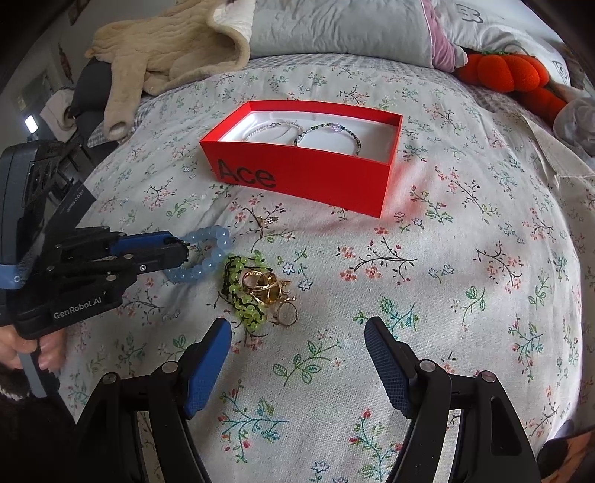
Operator: Camera distance of the surface at (414, 318)?
[A] 24.4 inches [B] 11.4 inches [C] 52.1 inches [D] 5.4 inches
Robot: [D] 5.4 inches
Operator: Tell me how far into the scene the surface at (264, 351) sits, measured from the camera.
[A] 5.4 inches [B] 2.8 inches
Robot: [A] 5.4 inches
Operator: What distance separates the surface at (426, 122) from the camera?
[A] 10.7 inches [B] 17.9 inches [C] 30.0 inches
Robot: [A] 10.7 inches
Operator: is the surface at (470, 119) behind the surface at (102, 237) depth-wise
[A] No [B] Yes
Robot: [B] Yes
Operator: distance the surface at (470, 119) and the surface at (239, 219)
[A] 16.0 inches [B] 79.8 inches [C] 46.7 inches [D] 27.3 inches
Robot: [A] 16.0 inches
Operator: Tell me how far it is between the surface at (102, 237) and the surface at (414, 318).
[A] 9.5 inches [B] 5.3 inches
Robot: [A] 9.5 inches
